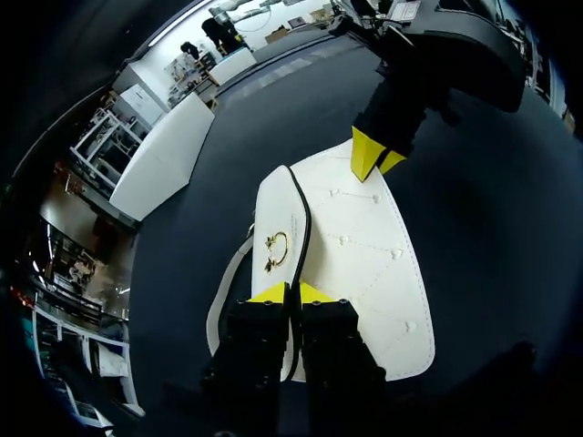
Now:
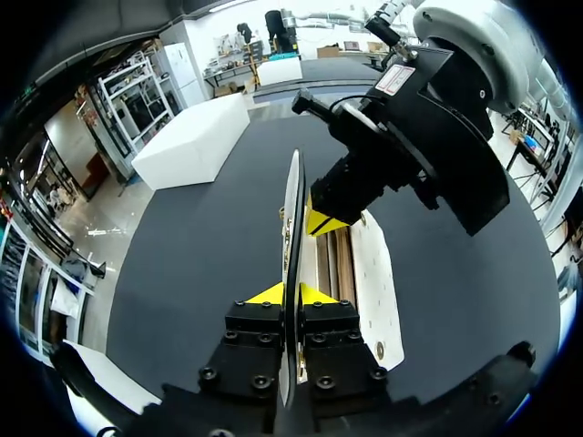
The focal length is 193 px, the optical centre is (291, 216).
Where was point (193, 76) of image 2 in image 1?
[159, 109]
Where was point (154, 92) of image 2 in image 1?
[128, 139]
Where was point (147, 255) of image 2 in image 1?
[144, 288]
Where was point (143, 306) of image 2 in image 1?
[152, 345]
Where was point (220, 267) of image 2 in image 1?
[209, 272]
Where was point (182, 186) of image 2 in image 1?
[163, 203]
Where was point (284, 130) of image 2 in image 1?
[249, 105]
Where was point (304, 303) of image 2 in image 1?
on the gripper
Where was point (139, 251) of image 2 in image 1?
[138, 287]
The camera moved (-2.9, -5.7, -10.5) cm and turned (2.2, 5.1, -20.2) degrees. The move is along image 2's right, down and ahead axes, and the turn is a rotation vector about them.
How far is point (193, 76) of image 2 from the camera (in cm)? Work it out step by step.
Match in image 1: (159, 109)
Lens distortion: too large to triangulate
Depth ≈ 334.5 cm
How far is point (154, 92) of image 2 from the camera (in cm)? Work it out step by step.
Match in image 1: (128, 139)
Lens distortion: too large to triangulate
Depth ≈ 250.5 cm
